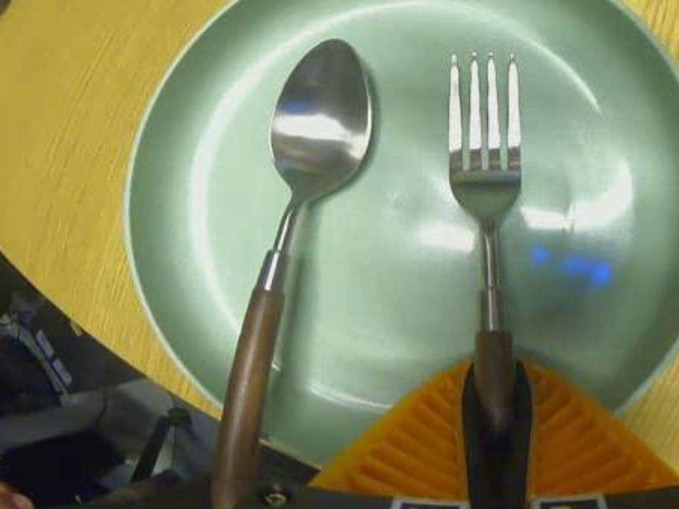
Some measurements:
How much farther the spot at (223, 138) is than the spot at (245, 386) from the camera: four centimetres.
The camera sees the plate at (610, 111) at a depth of fourteen centimetres.
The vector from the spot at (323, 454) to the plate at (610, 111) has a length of seventeen centimetres.
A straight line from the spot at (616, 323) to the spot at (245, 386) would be twelve centimetres long.
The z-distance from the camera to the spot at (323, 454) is sixteen centimetres.
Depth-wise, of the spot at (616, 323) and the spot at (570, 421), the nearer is the spot at (570, 421).
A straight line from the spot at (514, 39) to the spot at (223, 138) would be twelve centimetres long.
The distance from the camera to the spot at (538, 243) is fifteen centimetres.
